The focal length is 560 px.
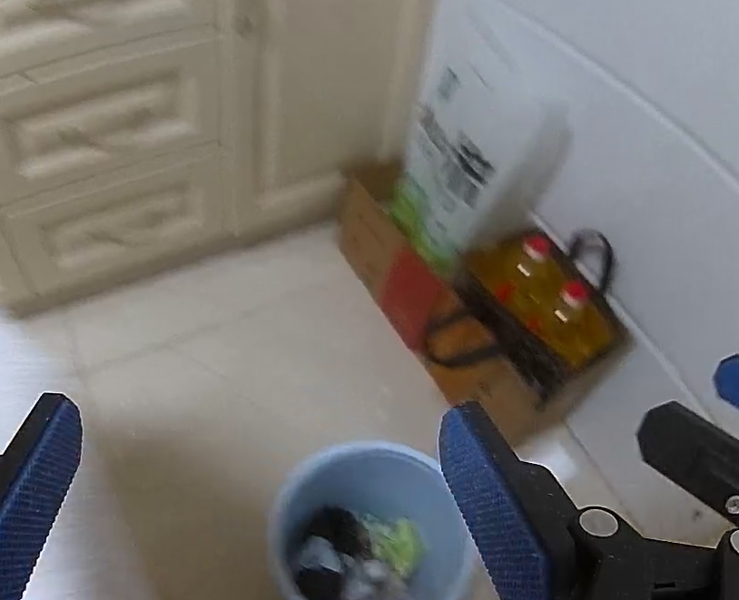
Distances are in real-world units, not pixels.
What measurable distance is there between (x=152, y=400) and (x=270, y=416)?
0.203 meters

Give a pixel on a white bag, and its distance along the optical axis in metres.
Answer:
[474,149], 0.807 metres

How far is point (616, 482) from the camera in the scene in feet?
3.104

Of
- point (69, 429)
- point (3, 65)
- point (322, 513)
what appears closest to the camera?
point (69, 429)

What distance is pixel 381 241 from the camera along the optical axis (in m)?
1.042

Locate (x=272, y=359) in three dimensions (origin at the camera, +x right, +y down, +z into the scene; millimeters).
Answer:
(-172, 109, 1014)

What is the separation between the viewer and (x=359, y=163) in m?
1.114

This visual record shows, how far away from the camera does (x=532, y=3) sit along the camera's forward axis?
740mm

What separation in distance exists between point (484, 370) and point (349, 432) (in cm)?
25.0

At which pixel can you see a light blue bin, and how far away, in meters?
(369, 540), 0.769 meters

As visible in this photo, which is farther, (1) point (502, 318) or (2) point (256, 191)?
(2) point (256, 191)

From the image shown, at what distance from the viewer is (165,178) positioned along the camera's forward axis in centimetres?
86.6

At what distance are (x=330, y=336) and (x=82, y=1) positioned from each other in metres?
0.720

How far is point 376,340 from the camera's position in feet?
3.553

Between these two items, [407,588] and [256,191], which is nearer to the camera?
[407,588]

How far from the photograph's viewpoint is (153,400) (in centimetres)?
91.6

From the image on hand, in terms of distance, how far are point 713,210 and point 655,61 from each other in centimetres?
20.0

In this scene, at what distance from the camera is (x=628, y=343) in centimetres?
83.5

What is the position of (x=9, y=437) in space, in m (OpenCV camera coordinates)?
(-0.120, 0.050, 0.163)
